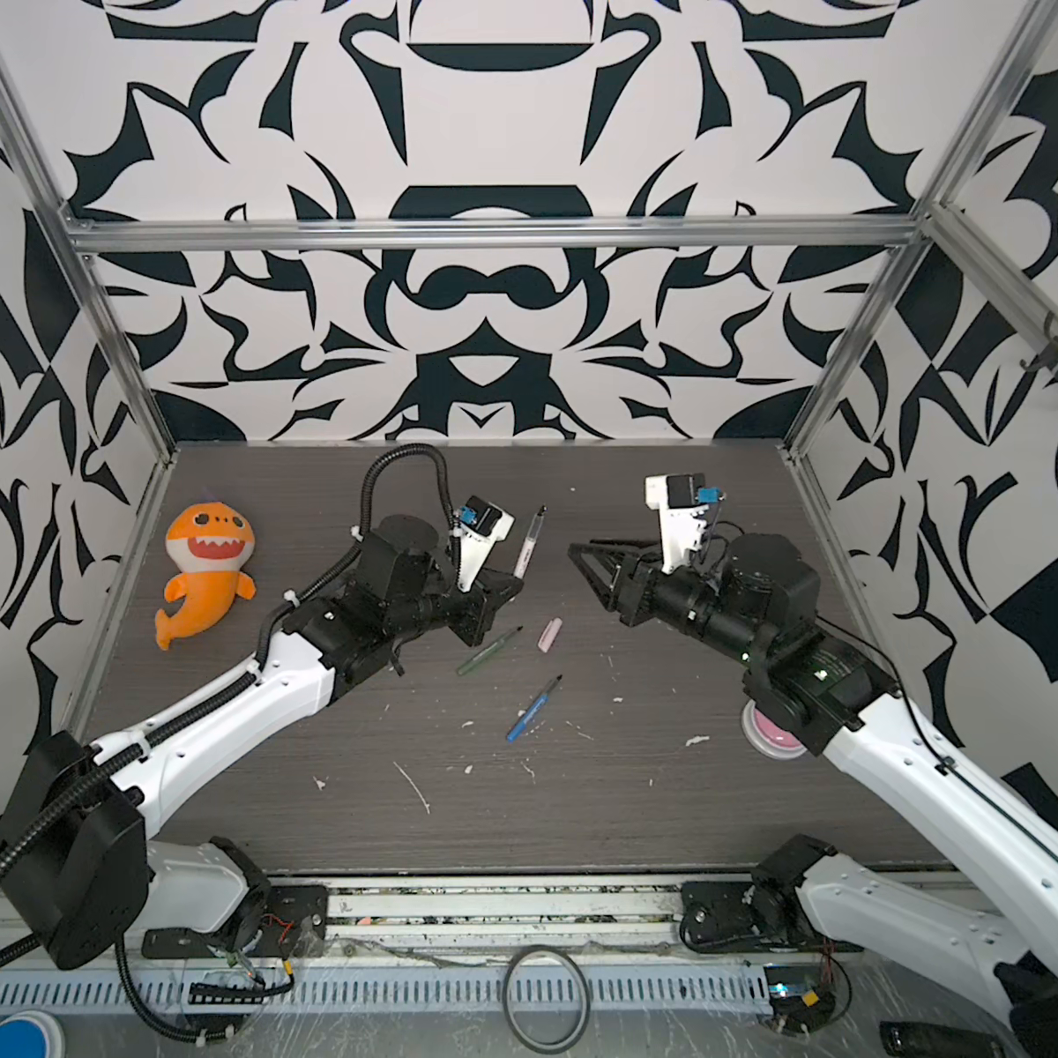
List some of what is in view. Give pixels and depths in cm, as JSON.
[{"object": "dark green pen", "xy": [473, 661], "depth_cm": 95.8}, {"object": "green lit circuit board", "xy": [792, 990], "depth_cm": 71.7}, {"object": "white slotted cable duct", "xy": [537, 994], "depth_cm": 70.9}, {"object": "blue round button", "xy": [17, 1033], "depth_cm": 66.6}, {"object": "black cable loop", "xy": [588, 1000], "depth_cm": 69.0}, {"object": "orange shark plush toy", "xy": [209, 545], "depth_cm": 98.5}]
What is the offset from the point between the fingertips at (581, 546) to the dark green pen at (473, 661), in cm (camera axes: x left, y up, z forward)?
10.5, -17.7, 25.4
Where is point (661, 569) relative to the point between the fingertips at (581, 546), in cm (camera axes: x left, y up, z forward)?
-5.8, -1.8, -8.4
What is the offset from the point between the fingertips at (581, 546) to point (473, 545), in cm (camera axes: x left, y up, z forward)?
11.4, 0.2, -1.6
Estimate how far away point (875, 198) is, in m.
0.950
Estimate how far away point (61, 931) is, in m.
0.406
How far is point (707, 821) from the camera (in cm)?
82.9
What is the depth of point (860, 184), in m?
0.937
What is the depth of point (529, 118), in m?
0.860
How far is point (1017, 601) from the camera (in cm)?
80.8
